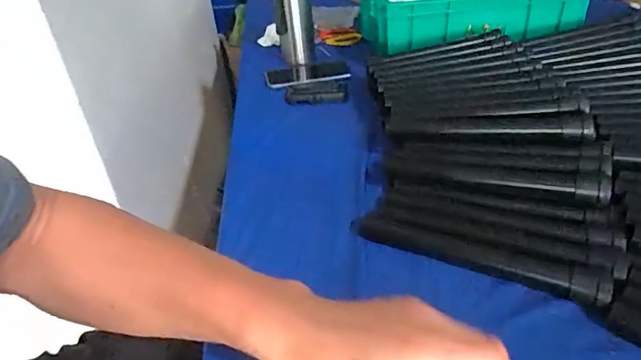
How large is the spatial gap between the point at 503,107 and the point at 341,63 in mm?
439

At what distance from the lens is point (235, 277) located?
13.20 inches

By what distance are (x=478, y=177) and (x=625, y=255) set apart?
0.542 ft

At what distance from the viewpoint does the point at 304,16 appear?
93.0 cm

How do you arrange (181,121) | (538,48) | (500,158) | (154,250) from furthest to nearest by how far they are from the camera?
1. (181,121)
2. (538,48)
3. (500,158)
4. (154,250)

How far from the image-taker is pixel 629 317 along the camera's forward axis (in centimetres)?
39.6

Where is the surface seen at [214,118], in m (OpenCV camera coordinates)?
(-0.419, -0.250, 1.891)

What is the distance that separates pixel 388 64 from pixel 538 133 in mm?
306

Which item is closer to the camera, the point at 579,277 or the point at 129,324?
the point at 129,324

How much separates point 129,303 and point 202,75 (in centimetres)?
155.9

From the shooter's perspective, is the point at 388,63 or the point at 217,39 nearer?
the point at 388,63

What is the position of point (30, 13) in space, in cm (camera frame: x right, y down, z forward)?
(-45.5, -26.4, 75.4)

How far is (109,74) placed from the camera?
172.6 cm

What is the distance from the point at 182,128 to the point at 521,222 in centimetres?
156.7

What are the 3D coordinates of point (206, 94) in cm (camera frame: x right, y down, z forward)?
(-43.7, -33.4, 182.1)

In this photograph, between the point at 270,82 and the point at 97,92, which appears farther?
the point at 97,92

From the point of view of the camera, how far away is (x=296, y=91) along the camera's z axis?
2.703 feet

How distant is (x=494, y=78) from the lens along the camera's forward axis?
2.198 ft

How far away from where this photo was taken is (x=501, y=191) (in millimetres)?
519

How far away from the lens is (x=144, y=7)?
1.65 metres

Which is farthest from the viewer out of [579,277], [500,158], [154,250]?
[500,158]

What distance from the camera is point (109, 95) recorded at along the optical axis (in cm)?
176.2

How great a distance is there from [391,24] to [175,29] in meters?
1.12
